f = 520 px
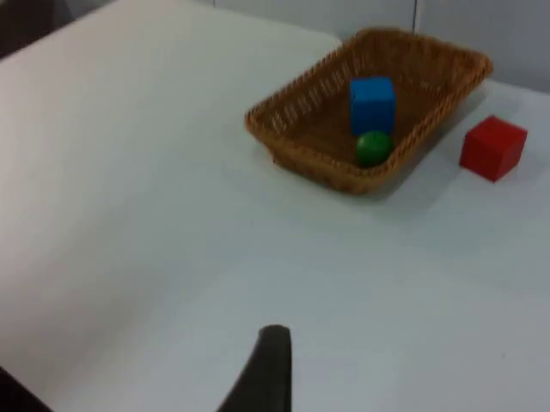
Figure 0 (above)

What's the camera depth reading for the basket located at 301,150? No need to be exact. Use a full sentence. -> In this image, the depth of the basket located at 301,150 is roughly 22 inches.
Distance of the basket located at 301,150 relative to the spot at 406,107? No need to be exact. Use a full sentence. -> Measured point to point, the spot at 406,107 and the basket located at 301,150 are 8 inches apart.
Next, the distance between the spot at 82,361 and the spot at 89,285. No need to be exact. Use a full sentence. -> The estimated distance from the spot at 89,285 to the spot at 82,361 is 3 inches.
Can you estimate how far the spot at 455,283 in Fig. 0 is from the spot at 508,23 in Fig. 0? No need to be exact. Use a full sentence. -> The spot at 508,23 in Fig. 0 and the spot at 455,283 in Fig. 0 are 16 inches apart.
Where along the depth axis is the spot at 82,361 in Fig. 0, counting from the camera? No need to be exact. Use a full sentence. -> Along the camera's viewing axis, the spot at 82,361 in Fig. 0 is 19 inches out.
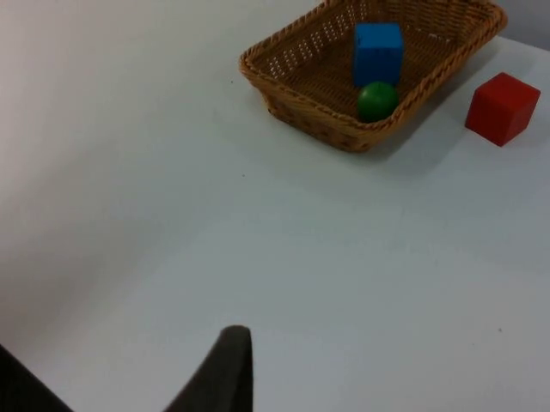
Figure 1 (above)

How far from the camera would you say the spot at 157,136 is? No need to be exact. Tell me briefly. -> The spot at 157,136 sits 23 inches from the camera.
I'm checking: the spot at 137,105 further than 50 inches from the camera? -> No.
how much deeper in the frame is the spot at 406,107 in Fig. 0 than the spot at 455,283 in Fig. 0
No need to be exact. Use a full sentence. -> From the viewpoint, the spot at 406,107 in Fig. 0 is farther than the spot at 455,283 in Fig. 0 by approximately 8 inches.
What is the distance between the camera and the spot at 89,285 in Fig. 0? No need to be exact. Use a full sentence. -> Seen from the camera, the spot at 89,285 in Fig. 0 lies at a depth of 21 inches.
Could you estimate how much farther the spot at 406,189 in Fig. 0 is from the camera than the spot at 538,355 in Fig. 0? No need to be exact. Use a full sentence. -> The depth of the spot at 406,189 in Fig. 0 minus the depth of the spot at 538,355 in Fig. 0 comes out to 6 inches.
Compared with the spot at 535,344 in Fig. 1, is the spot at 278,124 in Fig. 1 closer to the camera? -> No.
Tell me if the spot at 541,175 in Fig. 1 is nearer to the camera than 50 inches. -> Yes.
